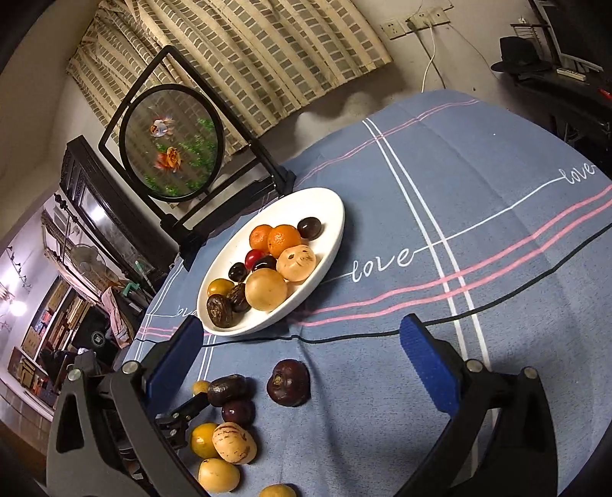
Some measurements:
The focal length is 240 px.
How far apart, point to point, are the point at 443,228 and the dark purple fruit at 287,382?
Around 18.8 centimetres.
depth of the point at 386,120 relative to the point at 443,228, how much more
That's about 23.3 centimetres.
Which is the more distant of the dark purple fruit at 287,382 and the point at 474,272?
The dark purple fruit at 287,382 sits farther back.
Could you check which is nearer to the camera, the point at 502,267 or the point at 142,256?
The point at 502,267, by the look of it.
